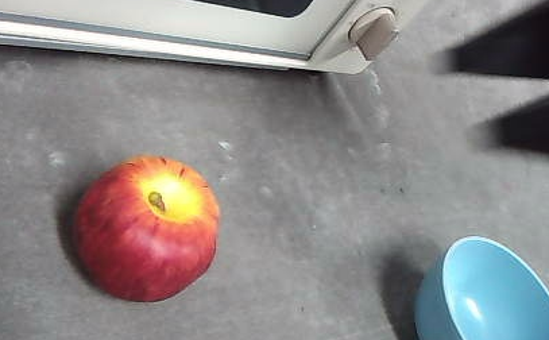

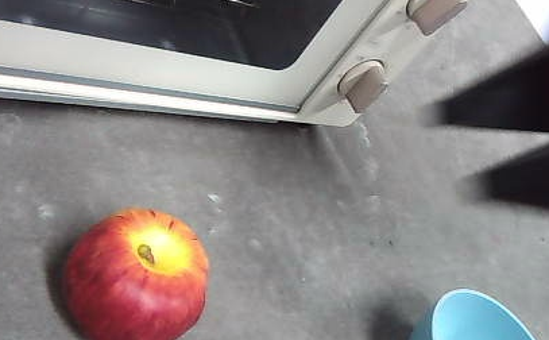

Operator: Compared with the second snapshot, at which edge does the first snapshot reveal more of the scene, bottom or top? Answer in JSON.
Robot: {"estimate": "bottom"}
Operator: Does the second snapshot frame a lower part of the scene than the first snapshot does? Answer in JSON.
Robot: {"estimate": "no"}
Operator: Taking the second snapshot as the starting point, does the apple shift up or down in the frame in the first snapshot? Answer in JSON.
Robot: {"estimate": "up"}
